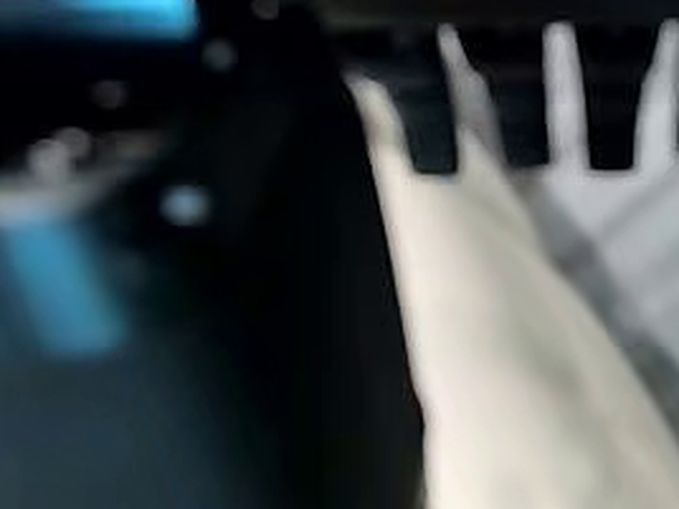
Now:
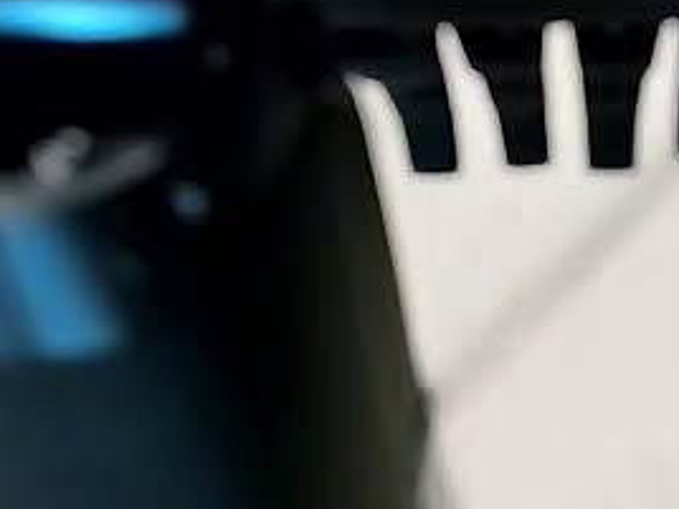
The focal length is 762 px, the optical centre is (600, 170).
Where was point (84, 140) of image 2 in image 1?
on the gripper
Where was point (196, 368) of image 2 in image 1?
on the gripper
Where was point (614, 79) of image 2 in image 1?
on the gripper
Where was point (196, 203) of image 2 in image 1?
on the gripper
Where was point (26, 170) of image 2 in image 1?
on the gripper
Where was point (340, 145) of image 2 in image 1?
on the gripper
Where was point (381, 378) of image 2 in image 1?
on the gripper
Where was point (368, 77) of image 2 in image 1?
on the gripper
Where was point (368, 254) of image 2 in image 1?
on the gripper
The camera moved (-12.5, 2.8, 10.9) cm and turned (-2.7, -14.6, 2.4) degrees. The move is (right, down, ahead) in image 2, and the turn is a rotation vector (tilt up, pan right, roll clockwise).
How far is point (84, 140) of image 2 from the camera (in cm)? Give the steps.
Same point in image 1: it moves with the camera, so can't triangulate
Estimated depth ≈ 5.1 cm
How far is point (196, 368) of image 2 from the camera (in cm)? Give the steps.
Same point in image 1: it moves with the camera, so can't triangulate
Estimated depth ≈ 5.2 cm
